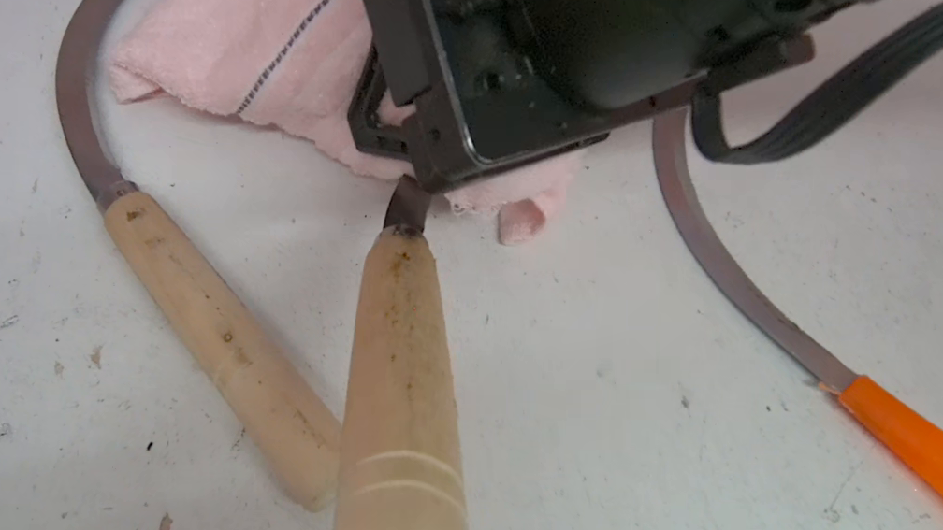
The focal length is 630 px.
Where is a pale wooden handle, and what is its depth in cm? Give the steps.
Location: (289, 422)
Edges: (200, 366), (260, 325)
Apparent span = sqrt((260 - 200)**2 + (366 - 325)**2) = 73 px
Real span ~ 2.2 cm
Distance from the camera = focal length * real span / apparent span = 630 * 2.2 / 73 = 19.0 cm
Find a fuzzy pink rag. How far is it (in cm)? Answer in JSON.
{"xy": [252, 41], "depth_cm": 24.3}
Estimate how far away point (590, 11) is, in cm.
13.7
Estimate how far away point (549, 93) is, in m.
0.15
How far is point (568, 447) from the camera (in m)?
0.21
